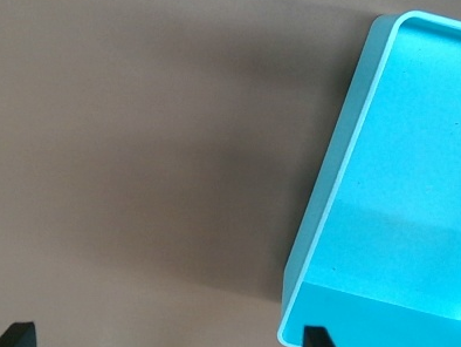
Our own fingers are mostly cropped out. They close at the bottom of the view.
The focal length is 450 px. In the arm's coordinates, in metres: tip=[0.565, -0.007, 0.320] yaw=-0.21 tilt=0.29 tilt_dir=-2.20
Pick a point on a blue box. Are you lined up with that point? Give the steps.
Blue box: at (435, 229)
Spot straight below the gripper: (228, 112)
Gap right in the picture: about 0.225 m
Gap up in the picture: about -0.124 m
Picture right, in the arm's axes = (cos(yaw), sin(yaw)) = (cos(-0.21), sin(-0.21)) = (0.978, -0.208)
Picture up, in the arm's axes = (-sin(yaw), cos(yaw)) = (0.208, 0.978)
Move = gap right * picture right + gap up * picture up = 0.225 * (0.978, -0.208) + (-0.124) * (0.208, 0.978) = (0.194, -0.168) m
Goal = tip + move = (0.565, -0.007) + (0.194, -0.168) = (0.759, -0.175) m
Length of the move = sqrt(0.194^2 + (-0.168)^2) = 0.257 m
Lined up (within 0.02 m)? 0.257 >= 0.02, so no
